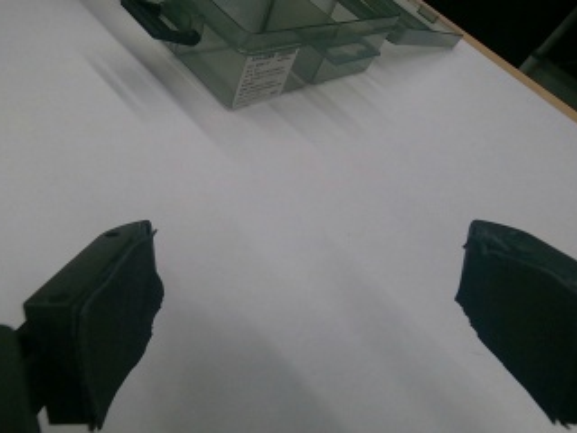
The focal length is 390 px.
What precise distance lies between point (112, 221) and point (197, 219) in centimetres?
3.0

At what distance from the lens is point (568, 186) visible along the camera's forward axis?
274 mm

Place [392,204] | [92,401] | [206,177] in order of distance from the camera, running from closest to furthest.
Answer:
[92,401] < [206,177] < [392,204]

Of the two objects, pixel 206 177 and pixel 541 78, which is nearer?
pixel 206 177

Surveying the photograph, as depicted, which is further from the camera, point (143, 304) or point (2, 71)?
point (2, 71)

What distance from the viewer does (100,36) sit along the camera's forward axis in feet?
0.640

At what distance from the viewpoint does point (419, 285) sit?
169mm

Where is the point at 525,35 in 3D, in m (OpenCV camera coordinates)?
(0.825, -0.632, 1.389)

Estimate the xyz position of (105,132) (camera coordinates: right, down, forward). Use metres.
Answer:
(-0.076, -0.035, 0.159)

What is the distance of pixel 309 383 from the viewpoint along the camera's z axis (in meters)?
0.126

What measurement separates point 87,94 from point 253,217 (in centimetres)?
9.2

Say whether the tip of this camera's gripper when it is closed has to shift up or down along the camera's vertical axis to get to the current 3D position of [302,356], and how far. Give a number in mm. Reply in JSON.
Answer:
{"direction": "down", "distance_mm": 40}

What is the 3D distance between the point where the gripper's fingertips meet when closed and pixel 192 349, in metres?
0.049

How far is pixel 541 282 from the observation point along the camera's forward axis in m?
0.072

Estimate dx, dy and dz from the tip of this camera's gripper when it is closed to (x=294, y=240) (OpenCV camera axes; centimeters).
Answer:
(-0.2, 0.3, 4.7)

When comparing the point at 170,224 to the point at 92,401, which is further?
the point at 170,224

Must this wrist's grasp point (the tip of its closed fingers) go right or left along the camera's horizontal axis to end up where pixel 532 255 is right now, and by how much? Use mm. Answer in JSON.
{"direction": "right", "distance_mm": 42}

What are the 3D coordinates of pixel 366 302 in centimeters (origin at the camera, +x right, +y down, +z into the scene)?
(3.0, 3.3, 15.4)

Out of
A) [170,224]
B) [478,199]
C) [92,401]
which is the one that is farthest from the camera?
[478,199]

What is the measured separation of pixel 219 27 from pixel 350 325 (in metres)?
0.135

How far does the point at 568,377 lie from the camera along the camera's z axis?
67mm

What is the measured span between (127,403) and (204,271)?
4.7cm

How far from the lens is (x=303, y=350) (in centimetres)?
13.2

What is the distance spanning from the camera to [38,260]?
0.118 metres

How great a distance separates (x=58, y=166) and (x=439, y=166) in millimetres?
196

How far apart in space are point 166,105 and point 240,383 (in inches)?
5.03

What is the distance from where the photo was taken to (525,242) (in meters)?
0.082
